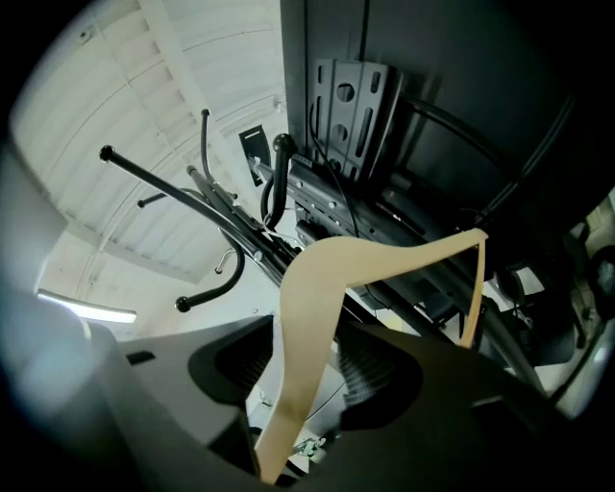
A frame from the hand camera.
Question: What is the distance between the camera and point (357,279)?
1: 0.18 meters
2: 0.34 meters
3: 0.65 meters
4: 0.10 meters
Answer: 4

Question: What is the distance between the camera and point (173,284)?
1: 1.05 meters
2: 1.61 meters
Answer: 2

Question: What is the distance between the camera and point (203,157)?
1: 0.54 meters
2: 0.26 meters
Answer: 2

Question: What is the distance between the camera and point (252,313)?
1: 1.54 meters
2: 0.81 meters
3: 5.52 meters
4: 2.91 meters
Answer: 1

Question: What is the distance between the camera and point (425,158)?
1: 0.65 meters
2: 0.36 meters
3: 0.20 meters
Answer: 3

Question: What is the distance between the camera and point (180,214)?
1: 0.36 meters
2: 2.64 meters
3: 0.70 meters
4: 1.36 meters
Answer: 4

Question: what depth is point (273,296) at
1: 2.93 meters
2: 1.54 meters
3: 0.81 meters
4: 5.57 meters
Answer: 2

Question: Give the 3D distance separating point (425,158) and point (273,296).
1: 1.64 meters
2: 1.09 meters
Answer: 1

